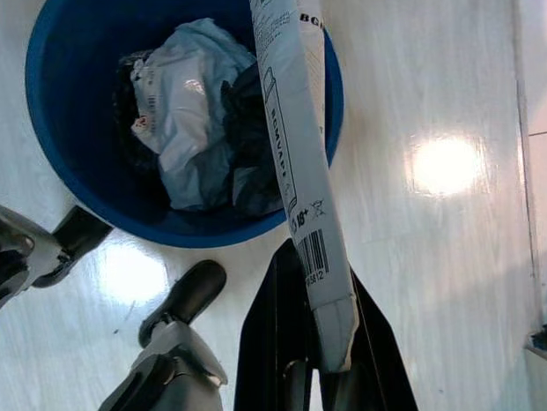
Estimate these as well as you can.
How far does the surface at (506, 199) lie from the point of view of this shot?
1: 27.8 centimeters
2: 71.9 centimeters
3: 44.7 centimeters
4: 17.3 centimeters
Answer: 2
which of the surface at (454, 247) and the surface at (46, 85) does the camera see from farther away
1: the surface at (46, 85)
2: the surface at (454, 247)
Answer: 2
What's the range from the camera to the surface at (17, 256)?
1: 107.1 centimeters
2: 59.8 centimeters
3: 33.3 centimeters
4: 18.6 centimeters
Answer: 3
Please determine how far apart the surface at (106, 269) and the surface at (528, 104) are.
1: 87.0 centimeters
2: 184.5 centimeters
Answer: 1
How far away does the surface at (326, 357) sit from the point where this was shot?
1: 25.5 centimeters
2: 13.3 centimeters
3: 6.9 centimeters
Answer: 3
